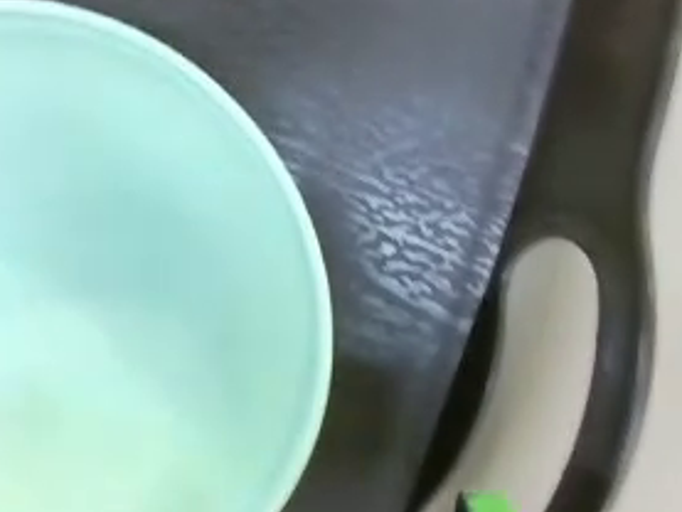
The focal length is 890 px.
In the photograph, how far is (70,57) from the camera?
139 millimetres

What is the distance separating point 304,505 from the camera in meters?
0.21

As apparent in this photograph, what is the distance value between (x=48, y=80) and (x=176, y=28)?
0.173 ft

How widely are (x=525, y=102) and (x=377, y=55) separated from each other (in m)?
0.04

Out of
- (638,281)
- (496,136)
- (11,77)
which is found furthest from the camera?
(496,136)

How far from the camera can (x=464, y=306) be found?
0.672ft

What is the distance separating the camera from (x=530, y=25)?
0.645 ft

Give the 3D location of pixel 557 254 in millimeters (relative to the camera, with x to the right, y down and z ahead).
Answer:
(51, 0, 205)

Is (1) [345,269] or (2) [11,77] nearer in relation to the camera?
(2) [11,77]

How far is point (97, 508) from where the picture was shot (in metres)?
0.16

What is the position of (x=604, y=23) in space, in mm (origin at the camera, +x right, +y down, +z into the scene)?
(59, -51, 188)

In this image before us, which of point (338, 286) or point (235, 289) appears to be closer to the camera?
point (235, 289)

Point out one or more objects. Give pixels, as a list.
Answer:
- mint bowl [20, 311]

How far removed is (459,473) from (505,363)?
0.03 metres

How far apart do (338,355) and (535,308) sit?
0.156 ft

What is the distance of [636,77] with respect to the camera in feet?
0.59

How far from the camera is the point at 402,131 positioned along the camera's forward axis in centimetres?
19.7

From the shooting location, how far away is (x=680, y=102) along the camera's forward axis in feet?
0.67
